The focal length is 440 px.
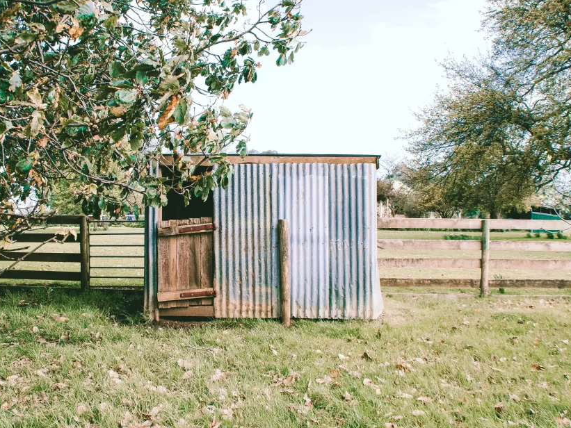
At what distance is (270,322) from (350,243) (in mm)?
1646

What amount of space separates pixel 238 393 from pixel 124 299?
4.05 metres

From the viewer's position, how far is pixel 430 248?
8125mm

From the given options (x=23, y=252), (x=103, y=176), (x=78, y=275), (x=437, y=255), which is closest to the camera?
(x=103, y=176)

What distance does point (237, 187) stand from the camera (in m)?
6.43

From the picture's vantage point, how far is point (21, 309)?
20.9 ft

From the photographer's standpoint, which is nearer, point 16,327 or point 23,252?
point 16,327

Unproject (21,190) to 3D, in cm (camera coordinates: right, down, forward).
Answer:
(-230, -20, 370)

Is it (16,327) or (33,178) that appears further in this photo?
(16,327)

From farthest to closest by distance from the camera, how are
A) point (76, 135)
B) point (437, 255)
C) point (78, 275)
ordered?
point (437, 255), point (78, 275), point (76, 135)

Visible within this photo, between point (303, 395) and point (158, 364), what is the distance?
1689mm

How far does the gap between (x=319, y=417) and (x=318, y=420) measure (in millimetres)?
42

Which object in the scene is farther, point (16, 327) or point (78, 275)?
point (78, 275)

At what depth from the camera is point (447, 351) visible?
204 inches

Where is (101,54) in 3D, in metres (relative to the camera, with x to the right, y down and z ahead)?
(-1.99, -1.72, 4.64)

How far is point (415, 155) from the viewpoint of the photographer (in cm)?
1927

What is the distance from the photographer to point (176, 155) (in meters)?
3.44

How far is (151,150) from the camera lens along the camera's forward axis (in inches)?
176

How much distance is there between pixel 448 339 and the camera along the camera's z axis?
5626 mm

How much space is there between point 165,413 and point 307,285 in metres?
3.25

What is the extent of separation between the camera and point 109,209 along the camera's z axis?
3698 millimetres

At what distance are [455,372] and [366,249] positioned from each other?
2.35 m

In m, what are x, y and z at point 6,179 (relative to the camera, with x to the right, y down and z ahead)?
(-2.02, -0.25, 3.07)
